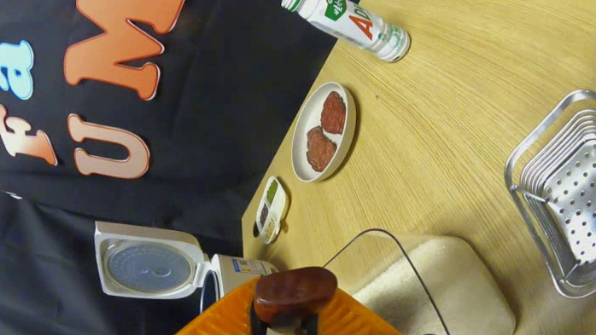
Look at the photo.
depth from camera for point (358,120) 45 cm
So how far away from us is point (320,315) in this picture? 10 cm
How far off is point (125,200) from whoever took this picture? 92 cm
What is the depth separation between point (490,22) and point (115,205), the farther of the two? 71 cm
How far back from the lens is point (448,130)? 27 cm
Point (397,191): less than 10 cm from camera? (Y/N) N
